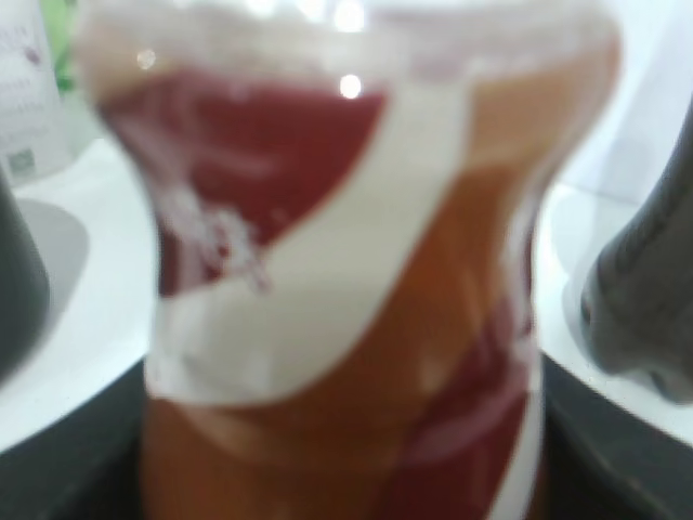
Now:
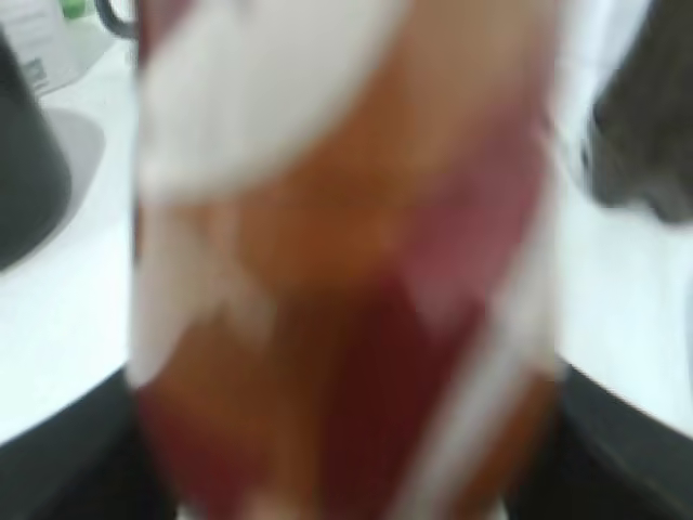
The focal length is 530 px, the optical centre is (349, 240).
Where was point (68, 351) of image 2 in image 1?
hidden
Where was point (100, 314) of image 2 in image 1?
hidden
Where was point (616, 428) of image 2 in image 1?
on the gripper
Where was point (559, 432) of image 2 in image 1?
on the gripper
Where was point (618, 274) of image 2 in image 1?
hidden
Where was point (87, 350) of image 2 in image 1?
hidden
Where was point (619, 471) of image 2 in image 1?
on the gripper
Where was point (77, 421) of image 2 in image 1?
on the gripper
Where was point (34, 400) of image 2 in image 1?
out of view
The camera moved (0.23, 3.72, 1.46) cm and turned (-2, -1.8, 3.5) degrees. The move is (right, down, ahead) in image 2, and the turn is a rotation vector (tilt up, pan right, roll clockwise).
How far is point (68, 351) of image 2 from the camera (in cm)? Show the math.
Match in image 1: hidden, so can't triangulate
Depth ≈ 15.5 cm
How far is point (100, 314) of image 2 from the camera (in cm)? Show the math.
Match in image 1: hidden, so can't triangulate
Depth ≈ 16.5 cm
